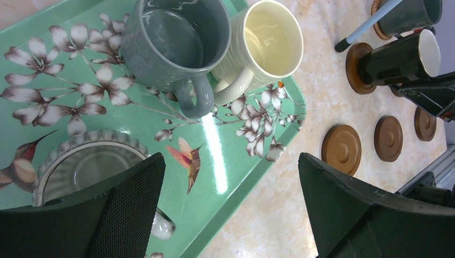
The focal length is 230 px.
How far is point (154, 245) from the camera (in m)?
0.278
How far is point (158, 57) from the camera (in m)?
0.201
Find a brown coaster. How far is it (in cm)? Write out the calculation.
Pixel: (387, 131)
Opposite edges: (388, 116), (388, 161)
Apparent size = 161 - 116 = 45 px
Actual size ≈ 10.6 cm
Distance from the camera = focal length * actual size / apparent size = 230 * 10.6 / 45 = 54.2 cm
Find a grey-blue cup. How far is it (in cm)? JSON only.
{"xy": [176, 37], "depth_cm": 28.8}
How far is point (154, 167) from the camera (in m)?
0.130
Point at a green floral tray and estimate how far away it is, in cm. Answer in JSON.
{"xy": [71, 93], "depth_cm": 23.7}
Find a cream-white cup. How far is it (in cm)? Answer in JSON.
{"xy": [263, 59], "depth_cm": 34.9}
